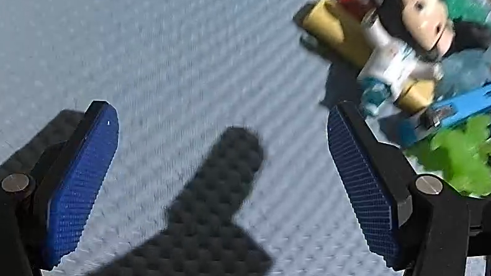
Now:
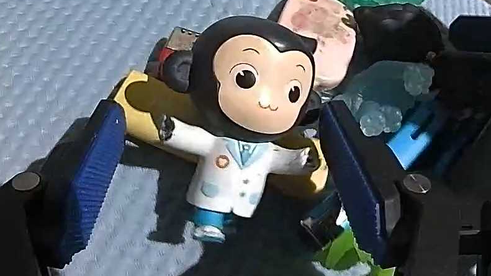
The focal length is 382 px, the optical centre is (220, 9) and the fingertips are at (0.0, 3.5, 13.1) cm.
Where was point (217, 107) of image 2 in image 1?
[398, 19]
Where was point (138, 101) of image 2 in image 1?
[329, 14]
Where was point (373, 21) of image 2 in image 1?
[465, 28]
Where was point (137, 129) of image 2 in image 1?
[322, 31]
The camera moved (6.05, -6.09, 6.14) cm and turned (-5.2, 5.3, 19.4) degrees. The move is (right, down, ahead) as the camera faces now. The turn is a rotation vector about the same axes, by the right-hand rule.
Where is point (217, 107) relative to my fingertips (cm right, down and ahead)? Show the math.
Match in image 1: (398, 19)
Lens distortion: significant, but it mostly cancels in the depth
Corrected for the turn = (398, 19) rotated by (5.2, -5.3, -19.4) degrees = (346, -67)
Shift in y = -67 − 107 = -174 px
Pixels from centre = -67 − 9 = -76 px
Depth = (focal length × move down − pixels from centre × move ahead) / shift = (382 × (-6.09) − (-76) × 6.14) / (-174) = (-2326.38 − (-466.64)) / (-174) = -1859.74 / (-174) = 10.7 cm
Right of the camera = (x − centre x) × depth / focal length = (217 − 220) × 10.7 / 382 = -0.1 cm
Down from the camera = (y − centre y) × depth / focal length = (107 − 9) × 10.7 / 382 = 2.7 cm
Offset = (right, down, depth) − fingertips = (-0.1, 2.7, 10.7) − (0.0, 3.5, 13.1) = (-0.1, -0.8, -2.4) cm
Would the fingertips close on that exact spot? maybe
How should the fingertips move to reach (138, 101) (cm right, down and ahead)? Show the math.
Match in image 1: (329, 14)
Lens distortion: small
Corrected for the turn = (329, 14) rotated by (5.2, -5.3, -19.4) degrees = (283, -50)
Shift in y = -50 − 101 = -151 px
Pixels from centre = -50 − 9 = -59 px
Depth = (focal length × move down − pixels from centre × move ahead) / shift = (382 × (-6.09) − (-59) × 6.14) / (-151) = (-2326.38 − (-362.26)) / (-151) = -1964.12 / (-151) = 13.0 cm
Right of the camera ≈ -2.9 cm
Down from the camera ≈ 3.3 cm
Offset = (right, down, depth) − fingertips = (-2.9, 3.3, 13.0) − (0.0, 3.5, 13.1) = (-2.9, -0.2, -0.1) cm
Would the fingertips close on that exact spot? maybe
